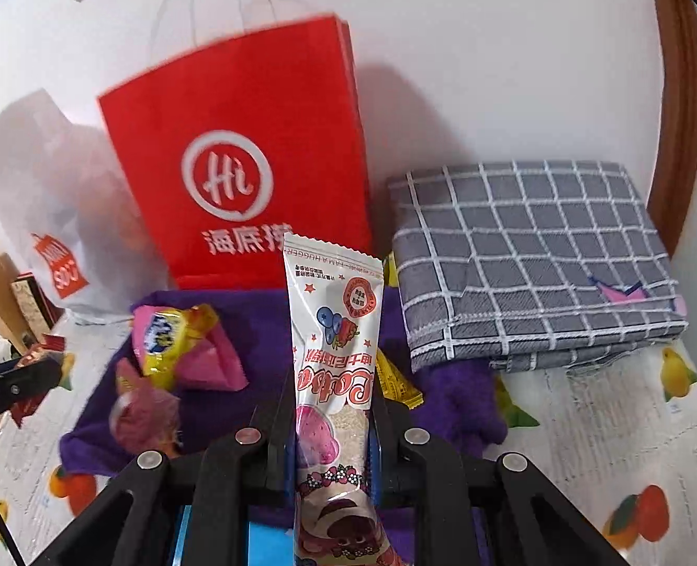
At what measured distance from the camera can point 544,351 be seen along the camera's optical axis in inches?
8.58

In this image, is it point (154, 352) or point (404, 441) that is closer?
point (404, 441)

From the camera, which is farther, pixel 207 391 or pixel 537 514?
pixel 207 391

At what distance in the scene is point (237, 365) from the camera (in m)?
0.268

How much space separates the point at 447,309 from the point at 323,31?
0.735 feet

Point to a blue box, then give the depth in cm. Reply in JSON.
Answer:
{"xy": [269, 564], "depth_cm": 10.8}

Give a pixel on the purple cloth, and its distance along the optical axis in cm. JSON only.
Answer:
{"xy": [263, 333], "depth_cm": 30.8}

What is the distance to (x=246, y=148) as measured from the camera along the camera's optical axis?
0.230 m

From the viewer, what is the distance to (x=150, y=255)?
332mm

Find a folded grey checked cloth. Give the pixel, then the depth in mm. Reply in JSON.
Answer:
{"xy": [529, 261], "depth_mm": 267}

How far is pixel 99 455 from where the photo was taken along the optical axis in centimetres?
17.3

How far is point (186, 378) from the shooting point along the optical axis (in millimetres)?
242

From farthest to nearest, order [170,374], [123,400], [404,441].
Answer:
[170,374]
[123,400]
[404,441]

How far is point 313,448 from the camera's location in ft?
0.278

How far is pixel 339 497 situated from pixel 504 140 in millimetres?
390

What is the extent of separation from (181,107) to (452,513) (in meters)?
0.289

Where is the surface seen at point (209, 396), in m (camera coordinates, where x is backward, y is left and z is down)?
(-0.254, 0.123, 0.101)

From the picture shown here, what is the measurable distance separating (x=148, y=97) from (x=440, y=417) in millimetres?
344

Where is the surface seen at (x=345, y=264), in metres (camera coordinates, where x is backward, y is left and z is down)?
(-0.105, 0.001, -0.006)

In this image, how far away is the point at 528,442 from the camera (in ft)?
0.635
